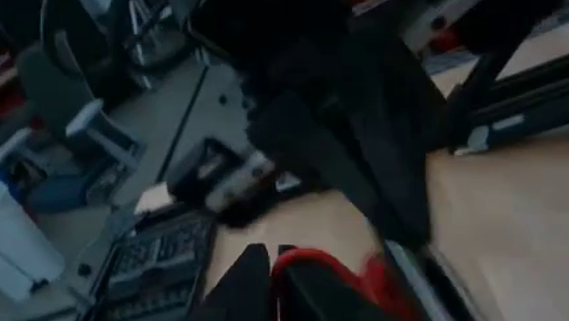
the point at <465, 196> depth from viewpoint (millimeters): 454
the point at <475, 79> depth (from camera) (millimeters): 495
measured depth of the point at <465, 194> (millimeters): 458
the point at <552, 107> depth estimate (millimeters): 472
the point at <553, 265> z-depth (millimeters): 356
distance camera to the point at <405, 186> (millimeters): 145
